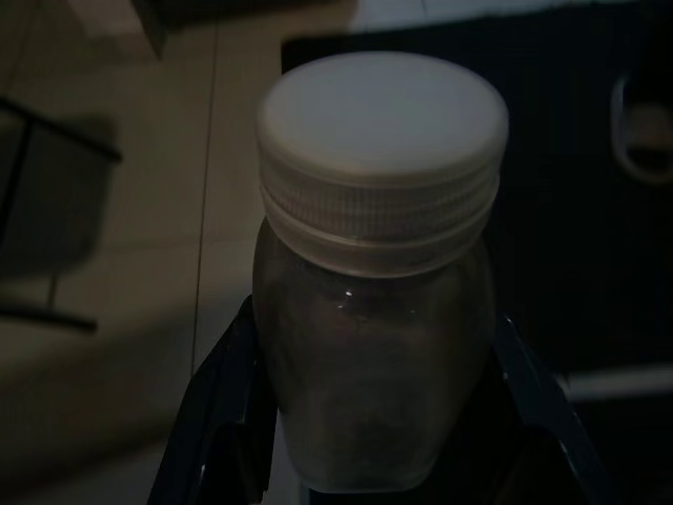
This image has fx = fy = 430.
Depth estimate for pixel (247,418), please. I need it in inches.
2.5 inches
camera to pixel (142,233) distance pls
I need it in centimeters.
90.1 centimeters
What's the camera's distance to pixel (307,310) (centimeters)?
6.3 centimeters
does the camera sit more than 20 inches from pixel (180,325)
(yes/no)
yes
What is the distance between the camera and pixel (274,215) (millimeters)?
61 millimeters
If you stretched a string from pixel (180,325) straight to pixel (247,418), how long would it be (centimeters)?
83.3 centimeters
